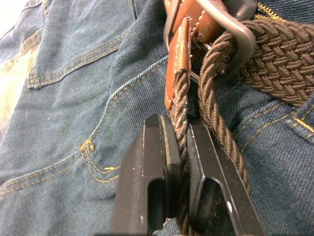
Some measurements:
Depth of the braided belt at pixel (x=275, y=56) from the viewer? Answer in meters. Answer in JSON.
=> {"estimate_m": 0.085}
Depth of the surface at (x=300, y=121) from the viewer? Answer in meters. Answer in JSON.
=> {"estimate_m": 0.083}
Depth of the buckle at pixel (x=230, y=29) from the viewer? Answer in meters. Answer in JSON.
=> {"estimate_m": 0.071}
Depth of the surface at (x=103, y=95) from the viewer? Answer in meters. Answer in JSON.
=> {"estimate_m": 0.160}
Depth of the surface at (x=78, y=83) from the viewer? Answer in meters. Answer in JSON.
=> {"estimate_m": 0.183}
Depth of the surface at (x=101, y=140) from the viewer? Answer in meters. Answer in JSON.
=> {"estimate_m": 0.136}
For this image, determine the depth of the surface at (x=127, y=112). Answer in meters. Answer in JSON.
=> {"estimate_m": 0.112}
From this vantage point, how far off is the surface at (x=222, y=37)? Answer in meters. Answer in JSON.
=> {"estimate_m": 0.073}
